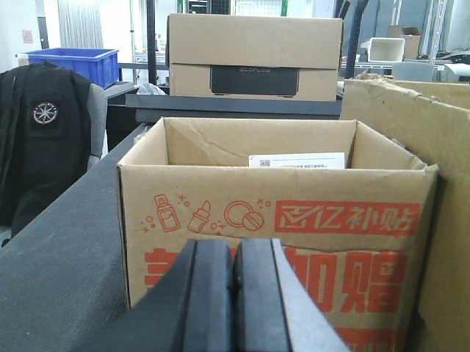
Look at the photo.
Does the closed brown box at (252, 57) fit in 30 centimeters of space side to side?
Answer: Yes.
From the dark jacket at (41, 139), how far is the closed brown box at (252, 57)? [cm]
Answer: ~70.5 centimeters.
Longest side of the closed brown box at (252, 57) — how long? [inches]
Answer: ~18.1 inches.
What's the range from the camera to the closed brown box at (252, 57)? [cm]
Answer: ~96.1 centimeters.
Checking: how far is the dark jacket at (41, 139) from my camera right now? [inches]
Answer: ~45.0 inches.
